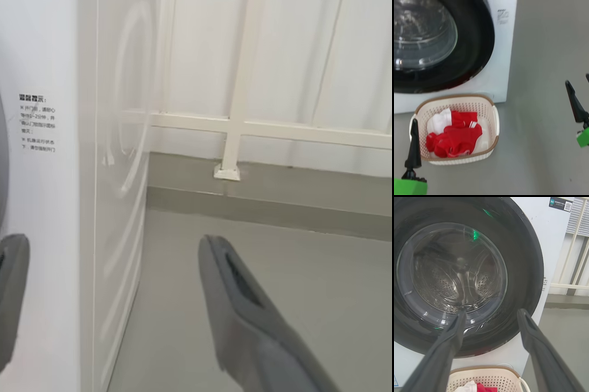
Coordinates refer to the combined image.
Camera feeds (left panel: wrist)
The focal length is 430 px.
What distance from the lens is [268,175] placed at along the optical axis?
4.284 ft

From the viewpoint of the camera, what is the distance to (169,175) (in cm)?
121.2

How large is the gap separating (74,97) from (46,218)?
11.3 centimetres

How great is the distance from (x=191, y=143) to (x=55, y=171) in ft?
3.102

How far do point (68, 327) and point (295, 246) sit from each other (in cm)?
81.2

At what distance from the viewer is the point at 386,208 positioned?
124.1 centimetres

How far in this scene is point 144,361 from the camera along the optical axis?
2.381 ft

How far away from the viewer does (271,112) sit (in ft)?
4.108

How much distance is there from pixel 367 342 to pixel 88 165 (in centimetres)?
69.9

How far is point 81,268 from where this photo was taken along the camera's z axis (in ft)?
1.272

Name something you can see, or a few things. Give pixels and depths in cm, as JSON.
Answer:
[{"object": "washing machine", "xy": [56, 37], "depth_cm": 29.1}]

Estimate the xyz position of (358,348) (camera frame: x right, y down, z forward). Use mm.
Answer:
(276, 268, 851)

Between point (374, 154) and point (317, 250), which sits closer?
point (317, 250)

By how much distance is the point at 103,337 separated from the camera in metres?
0.535

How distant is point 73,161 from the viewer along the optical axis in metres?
0.336

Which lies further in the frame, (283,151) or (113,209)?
(283,151)

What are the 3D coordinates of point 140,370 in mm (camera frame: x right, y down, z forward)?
(-92, 282, 708)

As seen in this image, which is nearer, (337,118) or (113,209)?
(113,209)
